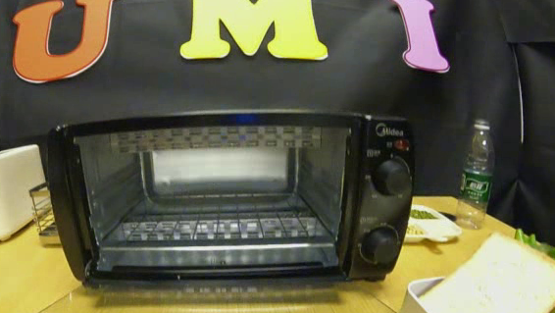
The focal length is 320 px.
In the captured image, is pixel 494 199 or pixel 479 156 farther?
pixel 494 199

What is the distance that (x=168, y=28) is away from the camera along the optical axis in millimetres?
619

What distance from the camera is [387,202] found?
0.260 m

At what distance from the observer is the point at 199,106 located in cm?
63.6

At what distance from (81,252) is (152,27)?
0.580m

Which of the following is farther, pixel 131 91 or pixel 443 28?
pixel 443 28

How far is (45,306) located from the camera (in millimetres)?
212

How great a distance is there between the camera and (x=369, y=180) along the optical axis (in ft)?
0.843

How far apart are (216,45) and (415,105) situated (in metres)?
0.491

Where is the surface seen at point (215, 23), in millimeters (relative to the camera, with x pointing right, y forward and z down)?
(-121, 635, -346)

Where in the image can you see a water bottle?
(475, 172)

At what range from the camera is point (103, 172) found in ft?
0.936

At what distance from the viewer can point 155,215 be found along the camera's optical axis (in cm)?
37.3

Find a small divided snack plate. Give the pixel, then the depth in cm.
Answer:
[427, 225], 43.3 cm

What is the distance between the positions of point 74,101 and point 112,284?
20.76 inches

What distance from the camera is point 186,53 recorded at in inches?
24.66

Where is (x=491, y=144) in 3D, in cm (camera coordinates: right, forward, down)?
(36.7, 44.8, -4.9)

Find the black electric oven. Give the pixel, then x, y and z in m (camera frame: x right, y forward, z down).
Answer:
[237,196], at (-0.058, 0.453, 0.066)

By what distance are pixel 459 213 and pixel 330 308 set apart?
36.4 centimetres

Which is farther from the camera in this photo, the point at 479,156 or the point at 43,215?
the point at 479,156
